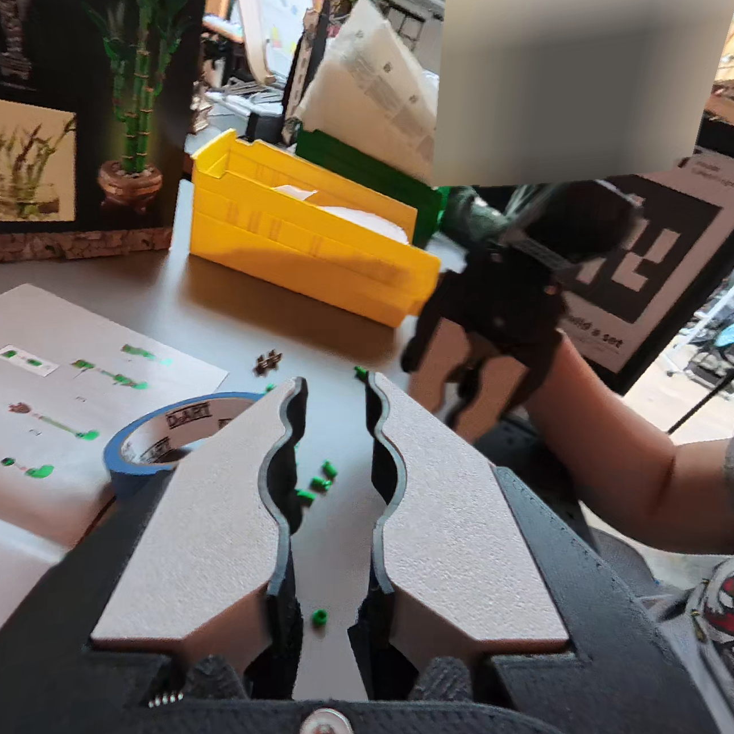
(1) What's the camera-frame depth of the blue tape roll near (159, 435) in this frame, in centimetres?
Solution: 27.0 centimetres
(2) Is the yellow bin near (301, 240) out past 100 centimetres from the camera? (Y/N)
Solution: N
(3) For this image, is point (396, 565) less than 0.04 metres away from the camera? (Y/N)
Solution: N
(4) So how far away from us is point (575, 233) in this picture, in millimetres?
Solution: 242 millimetres
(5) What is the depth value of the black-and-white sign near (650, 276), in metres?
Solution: 0.616 metres
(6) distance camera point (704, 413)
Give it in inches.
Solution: 137.1 inches
